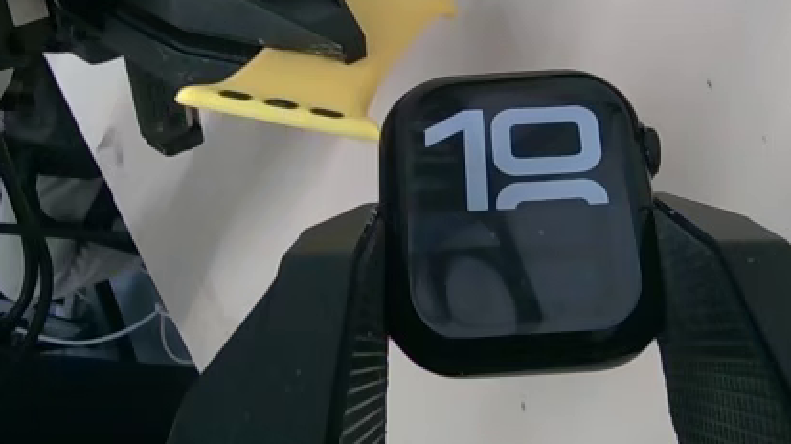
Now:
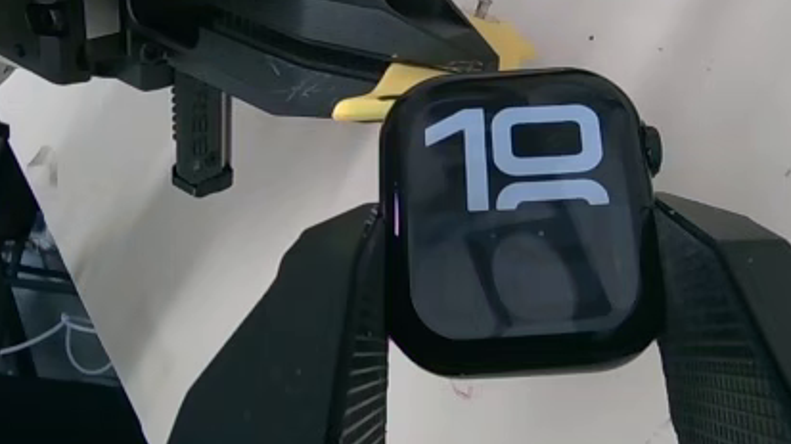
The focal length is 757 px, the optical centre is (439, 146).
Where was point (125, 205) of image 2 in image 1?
[176, 166]
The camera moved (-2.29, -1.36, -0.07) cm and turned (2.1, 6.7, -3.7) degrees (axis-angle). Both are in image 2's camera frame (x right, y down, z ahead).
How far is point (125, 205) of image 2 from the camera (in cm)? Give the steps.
Match in image 1: (176, 166)
Lens distortion: small
With the camera's turn undone = (176, 166) rotated by (-2.1, -6.7, 3.7) degrees = (70, 175)
Disparity in x = 70 - 125 = -55 px
Pixels from centre = 70 - 439 = -369 px
Depth = (focal length * move right - pixels from centre * move ahead) / disparity = (757 * (-2.29) - (-369) * (-0.07)) / (-55) = (-1733.53 - 25.83) / (-55) = -1759.36 / (-55) = 32.0 cm
